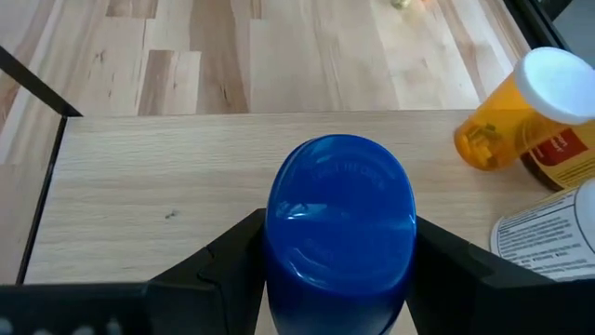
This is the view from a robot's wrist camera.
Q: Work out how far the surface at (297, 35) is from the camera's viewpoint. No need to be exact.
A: About 30 cm
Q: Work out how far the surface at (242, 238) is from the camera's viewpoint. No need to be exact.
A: About 8 cm
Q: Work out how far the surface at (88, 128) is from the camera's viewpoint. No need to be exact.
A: About 18 cm
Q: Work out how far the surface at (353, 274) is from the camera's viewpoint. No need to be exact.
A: About 7 cm
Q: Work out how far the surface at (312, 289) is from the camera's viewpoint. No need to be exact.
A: About 7 cm
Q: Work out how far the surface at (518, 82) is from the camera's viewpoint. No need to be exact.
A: About 15 cm
